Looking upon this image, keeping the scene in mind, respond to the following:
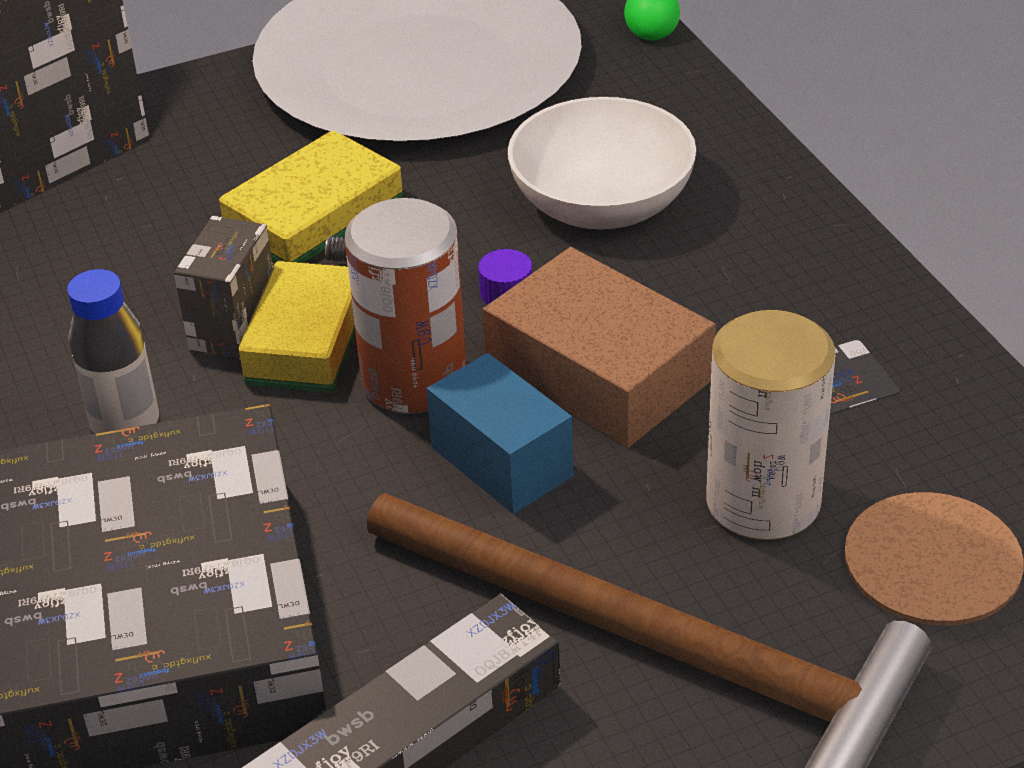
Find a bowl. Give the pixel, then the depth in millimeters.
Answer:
(602, 161), 1386 millimeters

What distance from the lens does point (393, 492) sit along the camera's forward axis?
1.155 m

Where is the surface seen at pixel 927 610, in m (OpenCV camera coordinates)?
(0.226, 0.123, 1.066)

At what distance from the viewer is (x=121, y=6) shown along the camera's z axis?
53.61 inches

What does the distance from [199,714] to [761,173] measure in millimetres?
600

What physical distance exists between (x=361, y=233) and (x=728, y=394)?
0.242 meters

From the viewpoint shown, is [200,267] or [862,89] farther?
[862,89]

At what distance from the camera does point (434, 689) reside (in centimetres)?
99.6

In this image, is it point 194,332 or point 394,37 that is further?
point 394,37

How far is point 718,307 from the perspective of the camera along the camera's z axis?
1.271 m

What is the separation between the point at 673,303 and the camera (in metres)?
1.203

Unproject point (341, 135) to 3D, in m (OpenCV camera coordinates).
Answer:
(-0.120, -0.176, 1.383)

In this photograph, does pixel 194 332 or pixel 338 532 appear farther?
pixel 194 332

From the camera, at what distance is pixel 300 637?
3.255ft

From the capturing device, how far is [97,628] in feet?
3.287

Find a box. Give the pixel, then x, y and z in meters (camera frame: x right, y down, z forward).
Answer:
(223,284), at (-0.178, -0.062, 1.210)

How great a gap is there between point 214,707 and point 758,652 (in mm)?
282

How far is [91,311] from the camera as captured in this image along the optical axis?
111.6cm

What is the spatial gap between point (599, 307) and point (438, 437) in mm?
130
